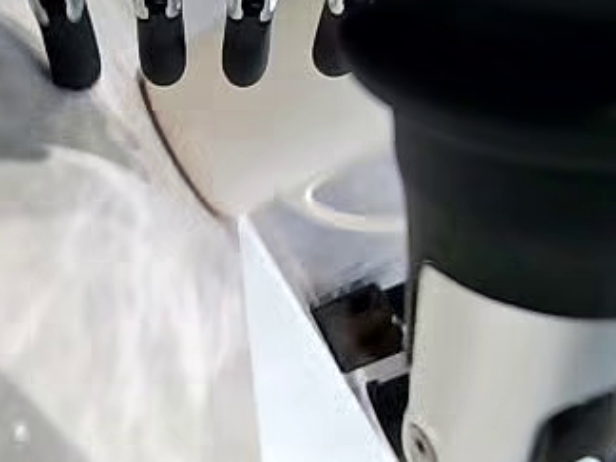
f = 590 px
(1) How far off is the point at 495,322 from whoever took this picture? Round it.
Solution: 8 cm
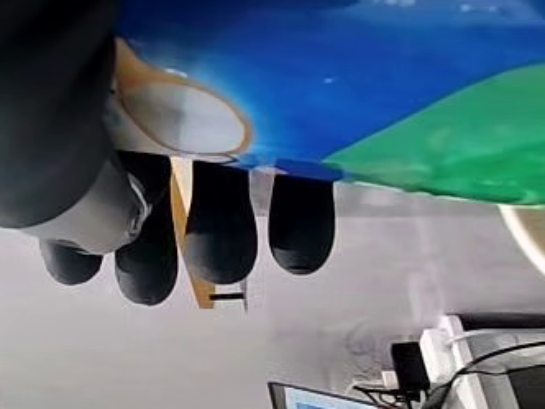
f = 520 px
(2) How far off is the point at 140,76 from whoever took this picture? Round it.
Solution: 9 cm
